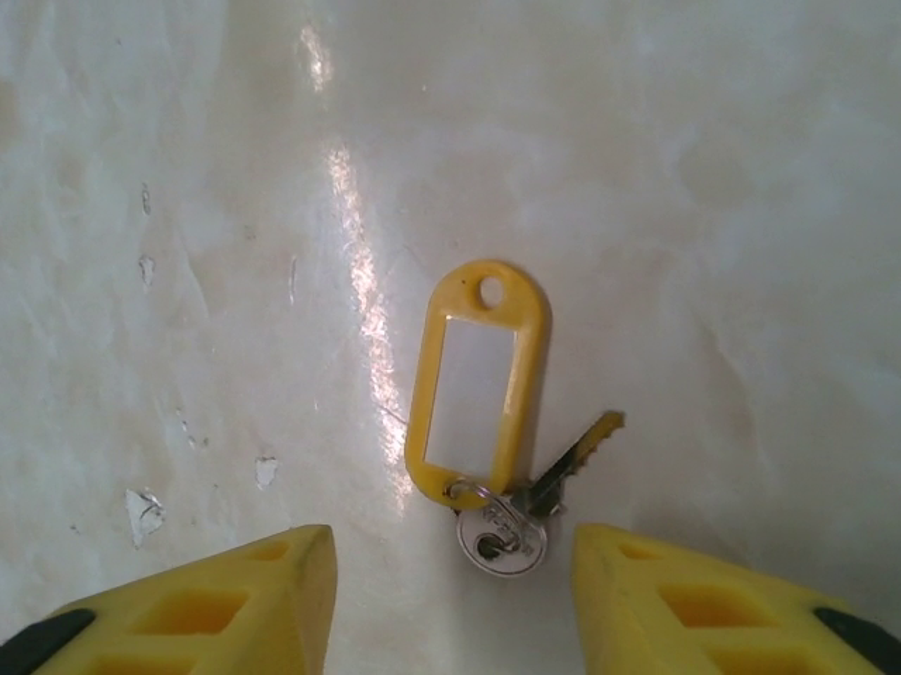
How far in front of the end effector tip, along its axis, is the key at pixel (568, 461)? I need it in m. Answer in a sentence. The remaining forward travel before the fingers are even with the key at pixel (568, 461) is 0.015 metres.
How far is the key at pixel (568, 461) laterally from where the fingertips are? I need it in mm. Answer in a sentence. With respect to the gripper tips, the lateral displacement of the key at pixel (568, 461) is 21 millimetres to the right.
